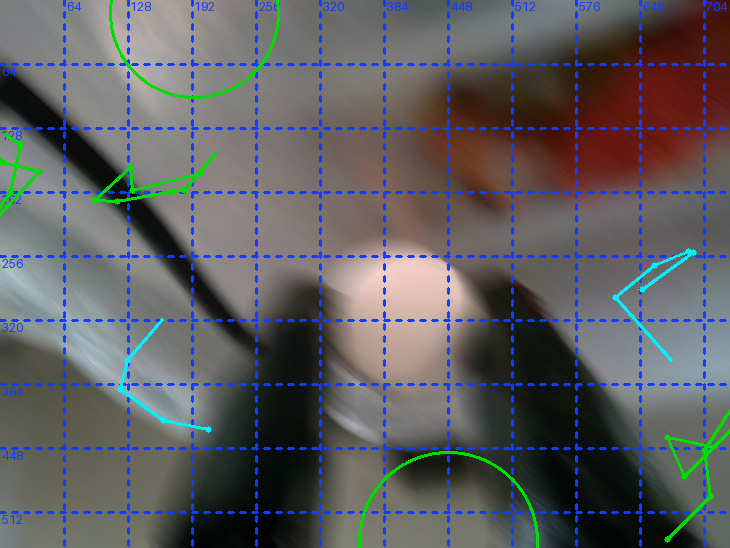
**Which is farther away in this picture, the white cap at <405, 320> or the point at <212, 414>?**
The white cap at <405, 320>

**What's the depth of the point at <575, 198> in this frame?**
43.6 centimetres

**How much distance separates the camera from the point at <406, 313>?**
9.0 centimetres

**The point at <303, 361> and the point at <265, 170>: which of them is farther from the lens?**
The point at <265, 170>

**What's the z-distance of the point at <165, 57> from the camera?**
16.0 centimetres

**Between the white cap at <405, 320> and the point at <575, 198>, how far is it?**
40.1 centimetres

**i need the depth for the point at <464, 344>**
8.9 centimetres

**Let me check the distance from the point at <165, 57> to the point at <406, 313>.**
13.3 centimetres

